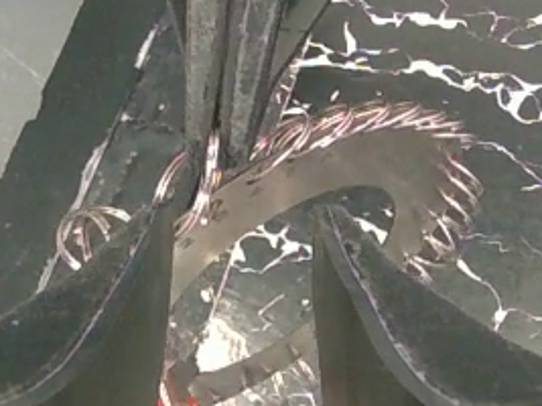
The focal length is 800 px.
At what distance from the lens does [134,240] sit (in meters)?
0.123

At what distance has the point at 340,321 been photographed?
110 millimetres

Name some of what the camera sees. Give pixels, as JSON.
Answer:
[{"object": "keyring", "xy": [411, 157]}]

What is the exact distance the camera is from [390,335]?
88mm

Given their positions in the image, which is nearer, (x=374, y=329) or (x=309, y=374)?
(x=374, y=329)

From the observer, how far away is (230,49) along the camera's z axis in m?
0.171

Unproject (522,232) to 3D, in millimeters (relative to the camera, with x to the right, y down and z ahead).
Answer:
(138, 15, 444)

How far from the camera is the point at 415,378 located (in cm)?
7.5

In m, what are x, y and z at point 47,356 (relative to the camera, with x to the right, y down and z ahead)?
(-0.022, 0.015, 0.081)

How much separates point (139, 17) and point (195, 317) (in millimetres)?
198

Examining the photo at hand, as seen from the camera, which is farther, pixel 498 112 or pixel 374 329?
pixel 498 112

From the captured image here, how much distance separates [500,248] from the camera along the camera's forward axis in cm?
44.2

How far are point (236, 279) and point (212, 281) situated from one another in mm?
14

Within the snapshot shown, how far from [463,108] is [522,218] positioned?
2.82 inches

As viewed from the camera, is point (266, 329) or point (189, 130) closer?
point (189, 130)

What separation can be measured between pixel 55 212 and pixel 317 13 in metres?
0.312

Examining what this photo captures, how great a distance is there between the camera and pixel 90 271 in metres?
0.109

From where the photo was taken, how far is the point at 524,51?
47.3 centimetres
